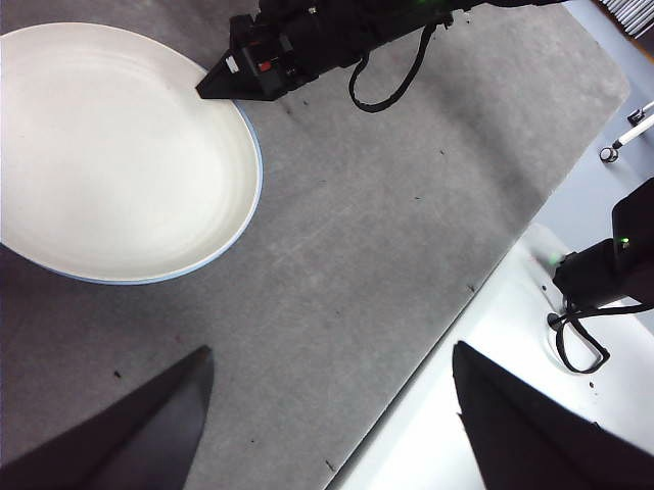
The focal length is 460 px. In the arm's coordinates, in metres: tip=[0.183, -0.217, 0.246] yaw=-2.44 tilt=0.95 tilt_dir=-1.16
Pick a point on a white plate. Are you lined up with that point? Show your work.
White plate: pixel (113, 153)
Spot straight below the gripper: (208, 455)
Error right in the image ≈ -0.097 m
Error up in the image ≈ 0.186 m
Image right, in the arm's axes = (cos(yaw), sin(yaw)) = (cos(-2.44), sin(-2.44)) = (-0.764, -0.645)
Image up, in the arm's axes = (-sin(yaw), cos(yaw)) = (0.645, -0.764)
Move = error right * image right + error up * image up = -0.097 * (-0.764, -0.645) + 0.186 * (0.645, -0.764) = (0.194, -0.080) m
Goal = tip + move = (0.183, -0.217) + (0.194, -0.080) = (0.377, -0.297) m
Distance to move = sqrt(0.194^2 + (-0.080)^2) = 0.210 m
Lined up (within 0.02 m)? 0.210 >= 0.02, so no
